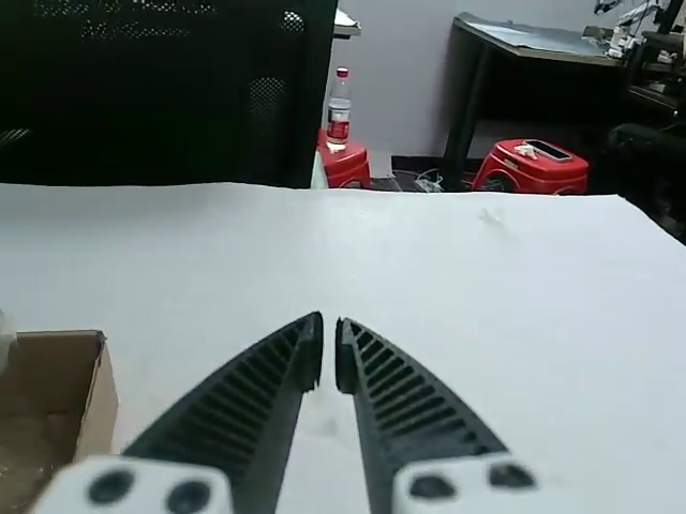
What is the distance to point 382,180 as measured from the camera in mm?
2068

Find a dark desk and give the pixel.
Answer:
(536,44)

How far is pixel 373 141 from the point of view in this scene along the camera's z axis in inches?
85.74

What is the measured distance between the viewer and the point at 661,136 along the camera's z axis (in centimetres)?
150.5

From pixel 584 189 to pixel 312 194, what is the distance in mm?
1381

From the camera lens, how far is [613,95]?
1819mm

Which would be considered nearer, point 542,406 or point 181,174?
point 542,406

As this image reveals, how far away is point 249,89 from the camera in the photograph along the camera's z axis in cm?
50.1

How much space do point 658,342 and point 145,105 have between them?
497 mm

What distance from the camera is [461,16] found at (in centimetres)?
197.8

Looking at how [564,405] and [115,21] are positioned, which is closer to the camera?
[564,405]

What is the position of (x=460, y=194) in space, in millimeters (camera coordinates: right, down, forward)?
(114, -68, 519)

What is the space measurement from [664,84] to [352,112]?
1155 mm

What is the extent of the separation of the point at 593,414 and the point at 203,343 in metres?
0.237

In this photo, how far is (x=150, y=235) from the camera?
38.5 cm

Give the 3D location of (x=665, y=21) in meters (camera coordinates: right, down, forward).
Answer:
(1.148, -0.871, 1.776)

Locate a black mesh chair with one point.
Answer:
[162,90]

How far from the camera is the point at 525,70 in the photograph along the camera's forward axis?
1956 millimetres

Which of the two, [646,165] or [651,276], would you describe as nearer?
[651,276]
